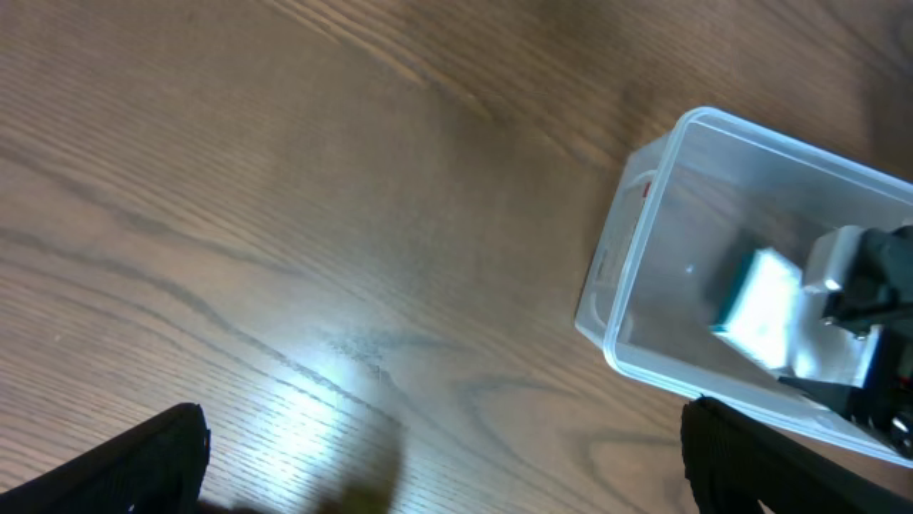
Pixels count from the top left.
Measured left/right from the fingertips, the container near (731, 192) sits 240 mm right.
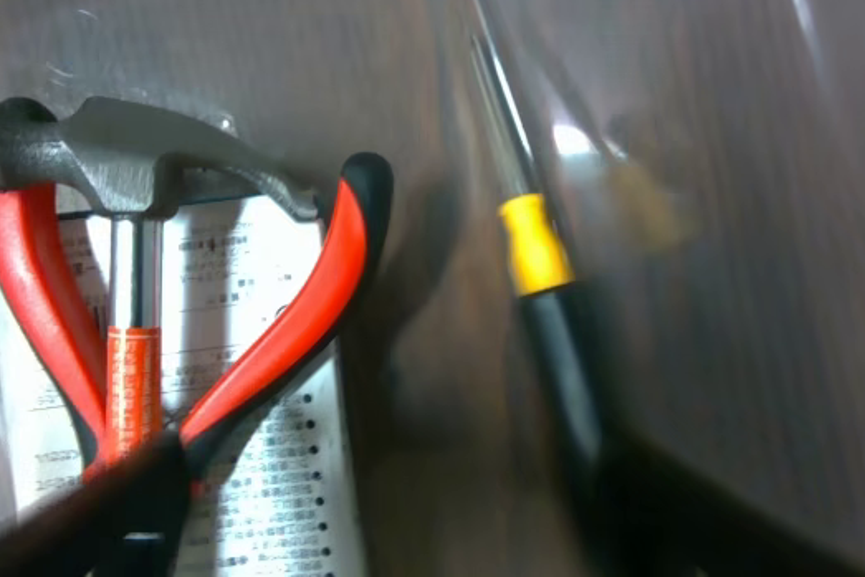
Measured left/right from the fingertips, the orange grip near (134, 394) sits 48 mm left.
